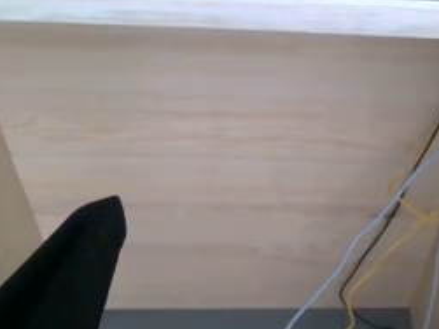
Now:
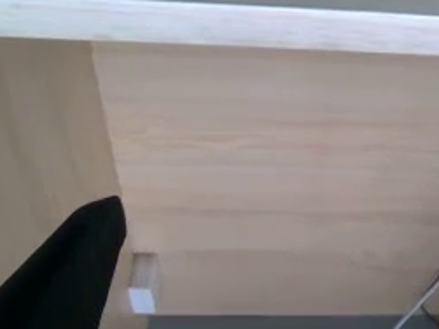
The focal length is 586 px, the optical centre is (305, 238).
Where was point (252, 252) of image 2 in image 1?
[163, 244]
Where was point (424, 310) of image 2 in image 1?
[340, 303]
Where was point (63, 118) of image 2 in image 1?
out of view
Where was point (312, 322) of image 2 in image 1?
[234, 315]
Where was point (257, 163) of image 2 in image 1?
[151, 154]
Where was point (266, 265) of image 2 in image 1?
[179, 257]
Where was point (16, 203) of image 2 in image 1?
out of view
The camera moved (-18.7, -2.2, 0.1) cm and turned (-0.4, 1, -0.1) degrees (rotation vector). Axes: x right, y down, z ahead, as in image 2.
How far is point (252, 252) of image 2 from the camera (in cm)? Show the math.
In image 1: (163, 244)
Lens distortion: small
Without the rotation = (163, 244) rotated by (0.4, -1, 0.1) degrees = (152, 240)
Shift in x = 152 - 252 = -100 px
Pixels from centre = 152 - 305 = -153 px
Depth = (focal length * move right - pixels from centre * move ahead) / shift = (586 * (-18.7) - (-153) * 0.1) / (-100) = (-10958.2 - (-15.3)) / (-100) = -10942.9 / (-100) = 109.4 cm
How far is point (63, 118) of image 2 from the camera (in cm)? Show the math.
In image 1: out of view, so can't triangulate
Depth by eye: about 66.7 cm
